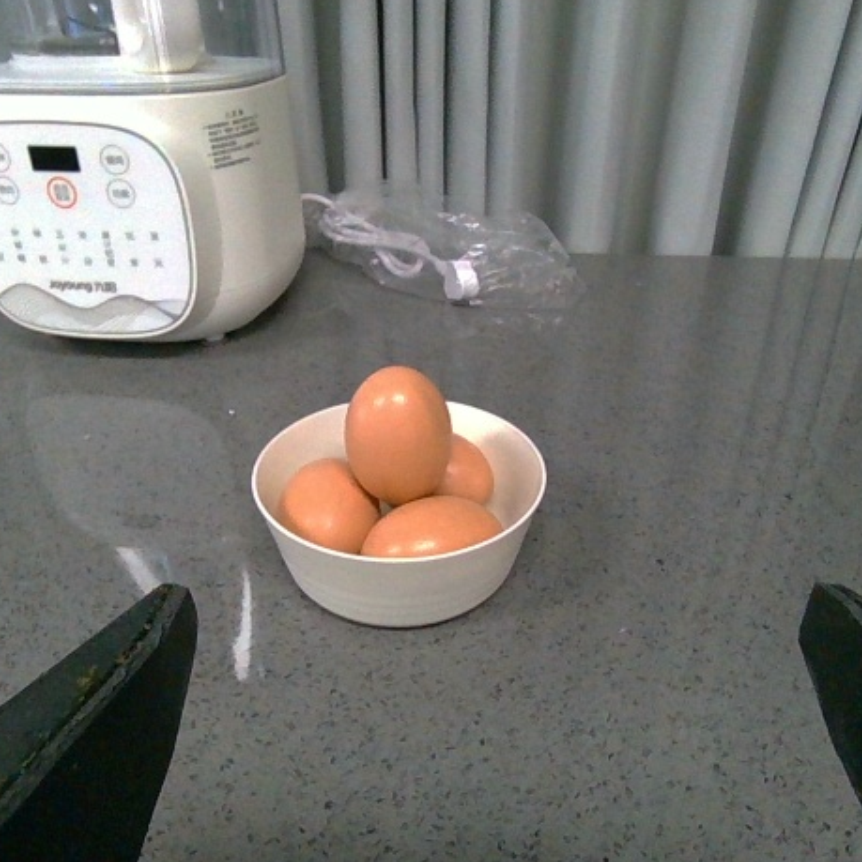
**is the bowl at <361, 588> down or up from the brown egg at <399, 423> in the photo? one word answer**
down

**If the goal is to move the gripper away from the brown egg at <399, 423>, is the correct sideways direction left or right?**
right

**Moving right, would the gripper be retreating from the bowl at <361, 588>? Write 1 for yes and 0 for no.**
1

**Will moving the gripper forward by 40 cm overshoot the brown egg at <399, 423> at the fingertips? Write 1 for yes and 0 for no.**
1

